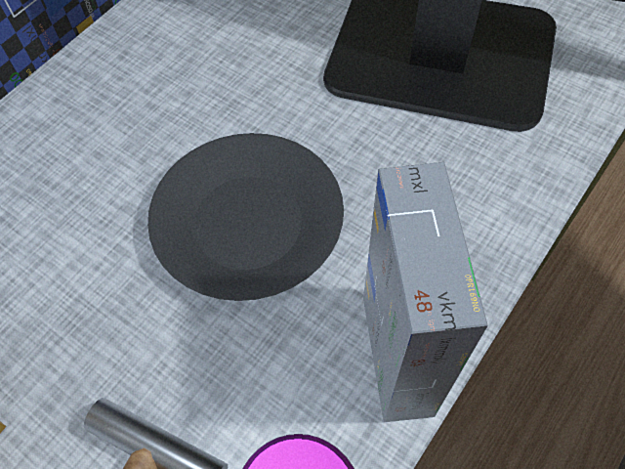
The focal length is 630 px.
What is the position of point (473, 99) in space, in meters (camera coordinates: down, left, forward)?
(-0.133, -0.158, 0.630)

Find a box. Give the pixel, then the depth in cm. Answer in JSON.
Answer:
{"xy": [419, 291], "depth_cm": 33.3}

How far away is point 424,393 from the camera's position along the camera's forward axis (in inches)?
16.67

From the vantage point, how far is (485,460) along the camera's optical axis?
1.183 meters

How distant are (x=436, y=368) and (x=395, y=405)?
0.079 metres

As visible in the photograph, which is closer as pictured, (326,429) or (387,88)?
(326,429)

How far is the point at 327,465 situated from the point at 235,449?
133mm

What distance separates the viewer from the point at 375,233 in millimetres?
416

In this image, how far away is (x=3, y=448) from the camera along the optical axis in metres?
0.480

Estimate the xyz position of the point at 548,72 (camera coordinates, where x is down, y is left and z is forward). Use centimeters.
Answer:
(-16.2, -23.6, 64.5)

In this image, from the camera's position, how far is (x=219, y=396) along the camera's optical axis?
1.632 feet

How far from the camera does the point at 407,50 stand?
2.184 ft

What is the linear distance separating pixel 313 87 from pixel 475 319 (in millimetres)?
394

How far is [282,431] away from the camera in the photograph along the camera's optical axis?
48.3 centimetres

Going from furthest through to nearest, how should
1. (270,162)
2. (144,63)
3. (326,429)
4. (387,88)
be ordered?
(144,63) > (387,88) > (270,162) > (326,429)

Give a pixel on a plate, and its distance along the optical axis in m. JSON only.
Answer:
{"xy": [245, 217], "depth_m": 0.575}

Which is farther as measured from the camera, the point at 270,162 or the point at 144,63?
the point at 144,63

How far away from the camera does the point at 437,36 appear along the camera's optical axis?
61.6 cm

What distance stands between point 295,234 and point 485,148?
0.670 feet
